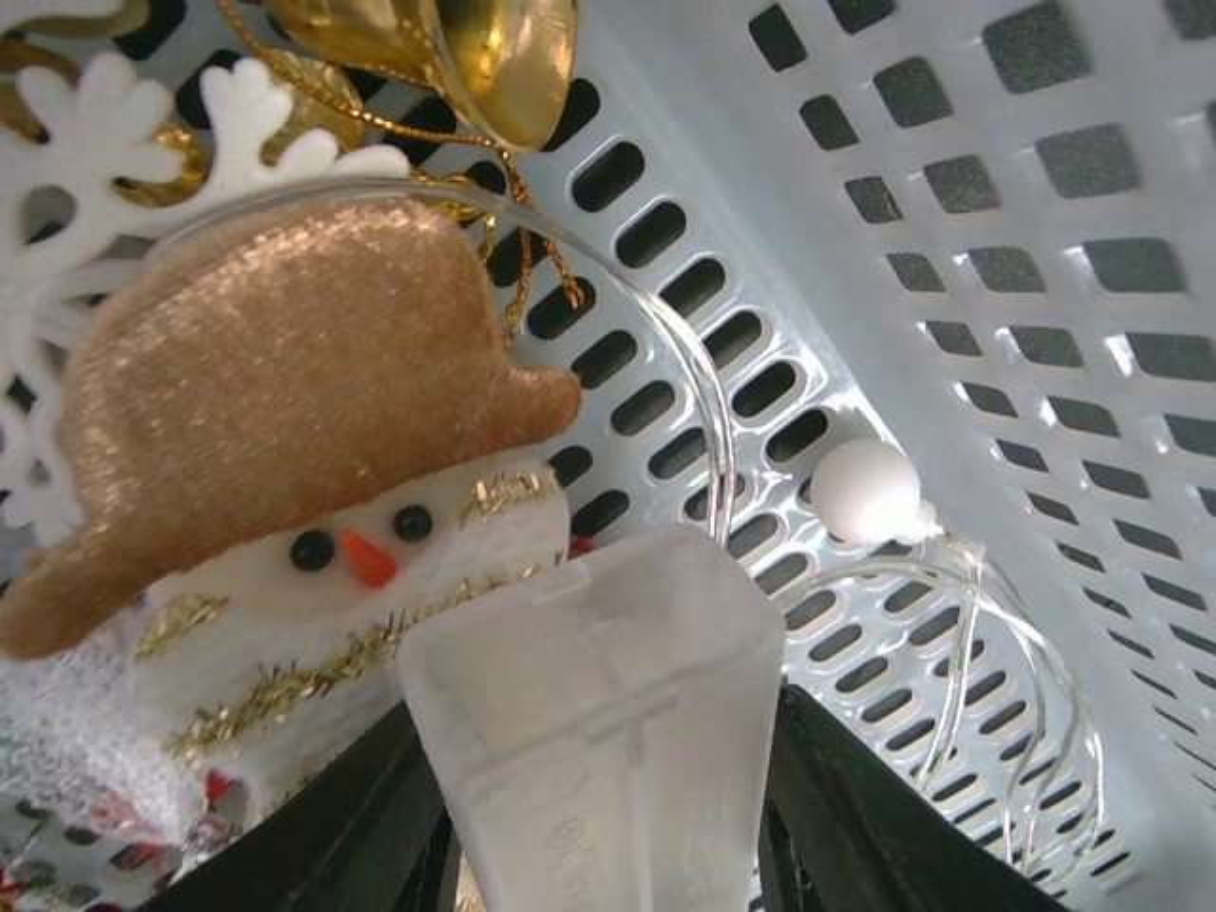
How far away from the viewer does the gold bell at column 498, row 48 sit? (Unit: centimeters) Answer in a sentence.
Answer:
The gold bell at column 498, row 48 sits 7.8 cm from the camera.
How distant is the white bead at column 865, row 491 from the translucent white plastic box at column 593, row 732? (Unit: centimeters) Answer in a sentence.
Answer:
The estimated distance from the white bead at column 865, row 491 to the translucent white plastic box at column 593, row 732 is 5.5 cm.
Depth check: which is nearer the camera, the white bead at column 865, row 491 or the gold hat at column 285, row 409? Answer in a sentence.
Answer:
Between the white bead at column 865, row 491 and the gold hat at column 285, row 409, the one closer to the camera is the gold hat.
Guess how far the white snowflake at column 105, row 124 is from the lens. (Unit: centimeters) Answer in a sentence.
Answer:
The distance between the lens and the white snowflake at column 105, row 124 is 6.9 cm.
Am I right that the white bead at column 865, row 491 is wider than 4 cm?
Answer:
nope
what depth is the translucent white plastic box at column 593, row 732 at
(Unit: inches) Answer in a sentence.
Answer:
The translucent white plastic box at column 593, row 732 appears at a camera distance of 3.0 in.
